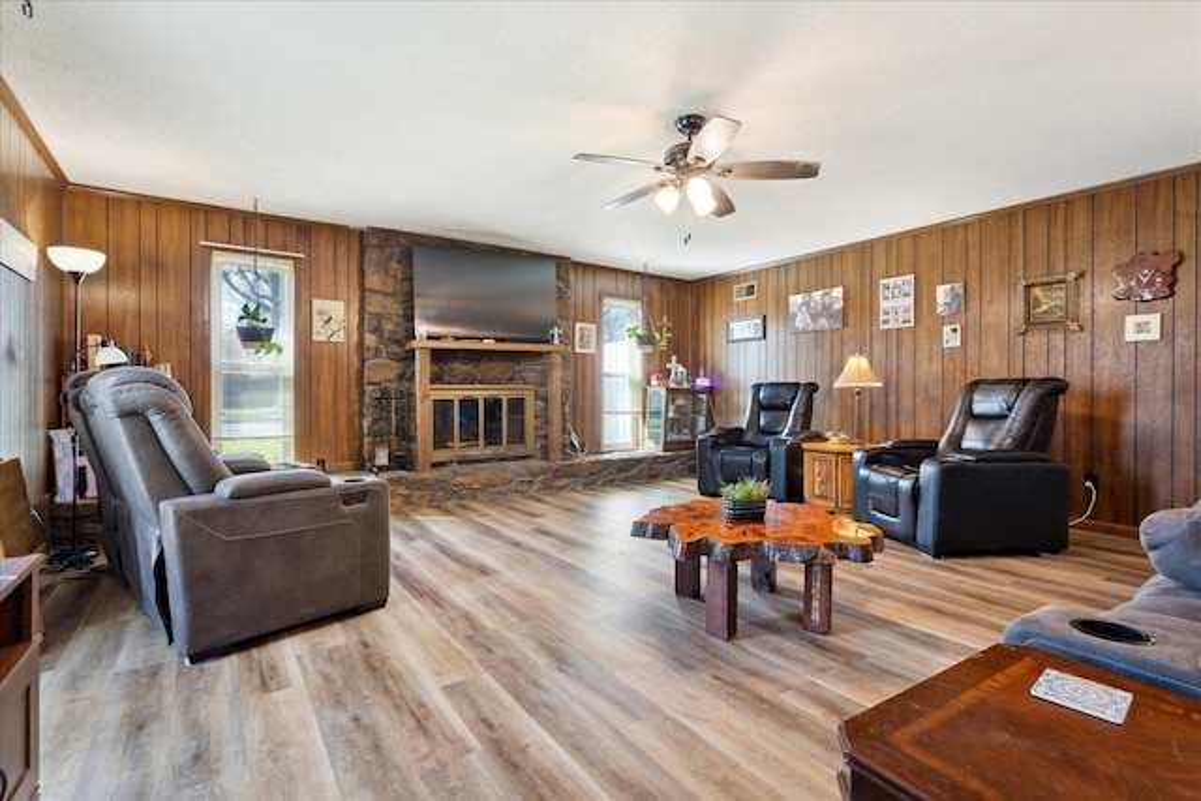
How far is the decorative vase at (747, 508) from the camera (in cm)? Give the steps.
Edge pixels: (723, 510), (766, 510)
Physical span ≈ 19.4 cm
Span in the image = 766 - 723 = 43 px
Focal length ≈ 580 px
Depth = focal length · physical span / span in the image = 580 · 19.4 / 43 = 261.7 cm
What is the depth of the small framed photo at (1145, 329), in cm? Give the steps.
Edge pixels: (1123, 327), (1161, 327)
Physical span ≈ 25.4 cm
Span in the image = 1161 - 1123 = 38 px
Depth = focal length · physical span / span in the image = 580 · 25.4 / 38 = 387.7 cm
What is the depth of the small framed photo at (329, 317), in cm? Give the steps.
Edge pixels: (328, 299), (328, 342)
Physical span ≈ 37.6 cm
Span in the image = 342 - 299 = 43 px
Depth = focal length · physical span / span in the image = 580 · 37.6 / 43 = 507.2 cm
